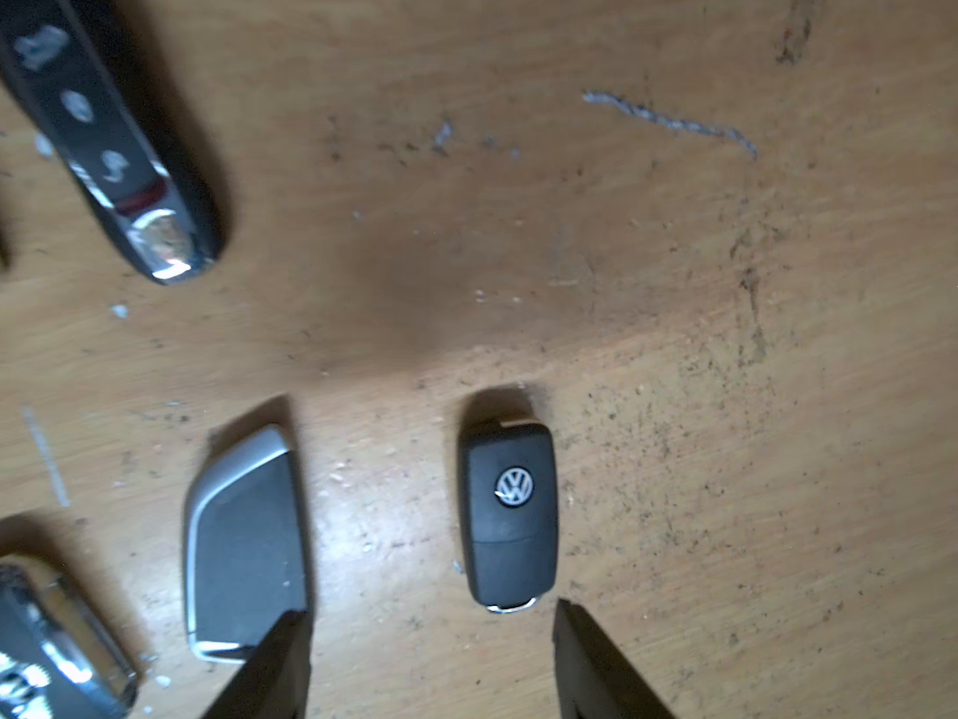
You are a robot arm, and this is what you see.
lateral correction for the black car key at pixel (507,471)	Right.
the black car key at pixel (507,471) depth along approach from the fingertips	5 centimeters.
